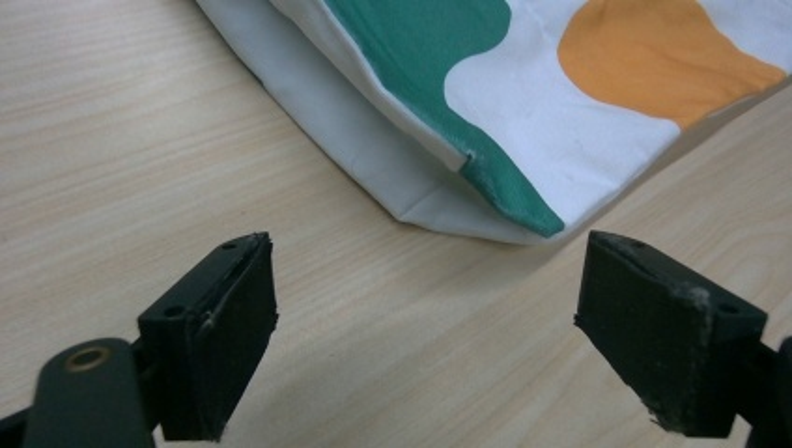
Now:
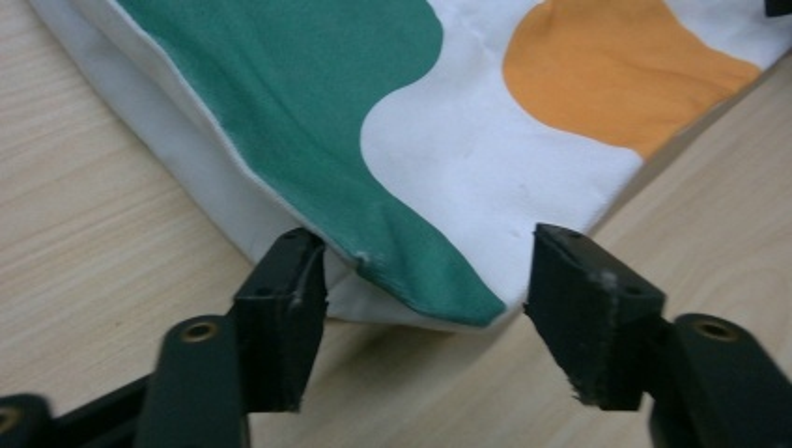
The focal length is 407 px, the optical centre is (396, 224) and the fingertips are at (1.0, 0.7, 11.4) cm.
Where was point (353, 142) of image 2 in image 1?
[439, 90]
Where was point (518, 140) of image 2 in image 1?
[572, 108]
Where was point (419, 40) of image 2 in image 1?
[491, 17]
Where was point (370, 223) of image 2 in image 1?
[470, 136]
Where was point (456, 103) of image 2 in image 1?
[519, 74]
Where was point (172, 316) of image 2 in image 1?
[286, 212]
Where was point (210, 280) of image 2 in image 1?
[315, 189]
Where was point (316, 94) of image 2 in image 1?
[410, 49]
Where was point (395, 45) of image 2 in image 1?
[471, 19]
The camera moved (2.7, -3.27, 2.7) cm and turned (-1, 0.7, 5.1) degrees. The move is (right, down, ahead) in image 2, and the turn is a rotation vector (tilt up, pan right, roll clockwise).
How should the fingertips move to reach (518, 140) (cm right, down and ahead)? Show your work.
Same point in image 1: (572, 108)
Lens distortion: small
With the camera's turn undone = (572, 108) rotated by (1, -0.7, -5.1) degrees = (556, 86)
Shift in y = 86 - 140 = -54 px
Pixels from centre = 86 - 224 = -138 px
Depth = (focal length * move down - pixels from centre * move ahead) / shift = (407 * (-3.27) - (-138) * 2.7) / (-54) = (-1330.89 - (-372.6)) / (-54) = -958.29 / (-54) = 17.7 cm
Right of the camera = (x - centre x) * depth / focal length = (518 - 396) * 17.7 / 407 = 5.3 cm
Down from the camera = (y - centre y) * depth / focal length = (140 - 224) * 17.7 / 407 = -3.7 cm
From the fingertips = (right, down, depth) - fingertips = (5.3, -3.7, 17.7) - (1.0, 0.7, 11.4) = (4.3, -4.4, 6.3) cm
Between the fingers? no
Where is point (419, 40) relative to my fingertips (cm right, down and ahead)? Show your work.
Same point in image 1: (491, 17)
Lens distortion: small
With the camera's turn undone = (491, 17) rotated by (1, -0.7, -5.1) degrees = (467, 1)
Shift in x = 467 - 419 = 48 px
Pixels from centre = 467 - 396 = 71 px
Depth = (focal length * move right - pixels from centre * move ahead) / shift = (407 * 2.7 - 71 * 2.7) / 48 = (1098.9 - 191.7) / 48 = 907.2 / 48 = 18.9 cm
Right of the camera = (x - centre x) * depth / focal length = (419 - 396) * 18.9 / 407 = 1.1 cm
Down from the camera = (y - centre y) * depth / focal length = (40 - 224) * 18.9 / 407 = -8.5 cm
From the fingertips = (right, down, depth) - fingertips = (1.1, -8.5, 18.9) - (1.0, 0.7, 11.4) = (0.1, -9.2, 7.5) cm
Between the fingers? no
